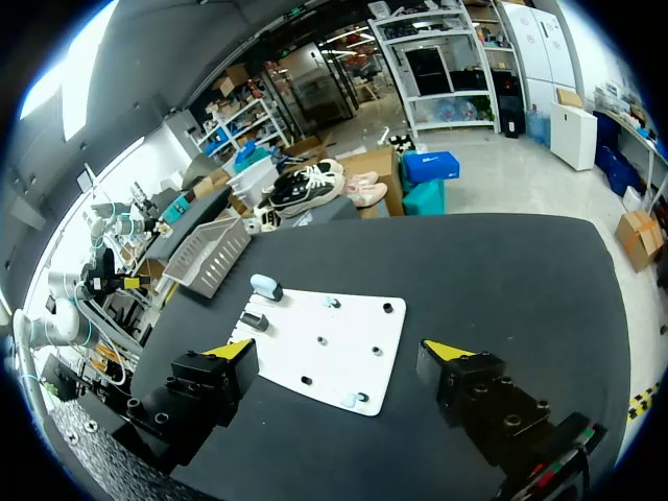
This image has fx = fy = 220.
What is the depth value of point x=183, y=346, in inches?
16.7 in.
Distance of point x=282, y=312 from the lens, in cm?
36.0 cm.
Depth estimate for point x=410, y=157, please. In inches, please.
48.4 in.
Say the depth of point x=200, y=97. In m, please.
3.064 m.
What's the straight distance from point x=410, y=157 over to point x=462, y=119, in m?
1.884 m.
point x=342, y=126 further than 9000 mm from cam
No.
